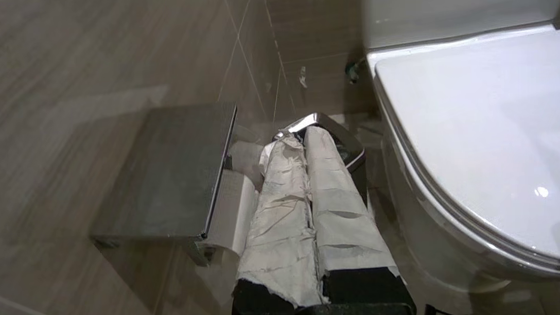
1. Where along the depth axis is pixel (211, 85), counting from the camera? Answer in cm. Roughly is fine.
56
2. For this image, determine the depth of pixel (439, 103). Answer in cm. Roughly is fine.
63
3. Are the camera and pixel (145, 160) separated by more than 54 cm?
no
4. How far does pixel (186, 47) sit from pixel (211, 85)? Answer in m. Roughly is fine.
0.09
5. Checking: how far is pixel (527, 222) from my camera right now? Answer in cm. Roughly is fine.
46
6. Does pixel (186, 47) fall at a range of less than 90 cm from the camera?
yes
